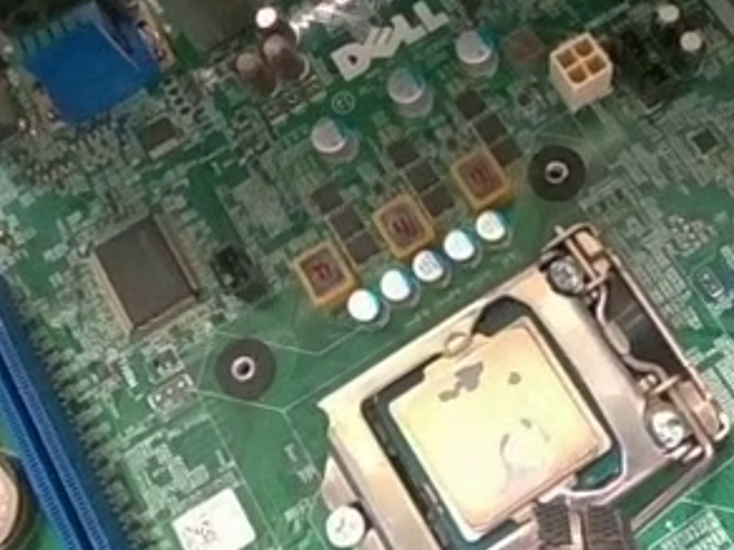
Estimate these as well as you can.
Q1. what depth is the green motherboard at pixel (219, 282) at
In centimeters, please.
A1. The green motherboard at pixel (219, 282) appears at a camera distance of 20.6 cm.

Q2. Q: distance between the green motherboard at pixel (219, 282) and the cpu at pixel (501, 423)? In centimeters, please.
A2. The vector from the green motherboard at pixel (219, 282) to the cpu at pixel (501, 423) has a length of 6.2 cm.

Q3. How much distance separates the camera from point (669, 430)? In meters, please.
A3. Relative to the camera, point (669, 430) sits at a depth of 0.189 m.

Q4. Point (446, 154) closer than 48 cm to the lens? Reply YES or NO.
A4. YES

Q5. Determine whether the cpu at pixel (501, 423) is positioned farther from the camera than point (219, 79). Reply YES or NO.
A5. NO

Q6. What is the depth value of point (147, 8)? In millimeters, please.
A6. Point (147, 8) lies at roughly 228 mm from the camera.

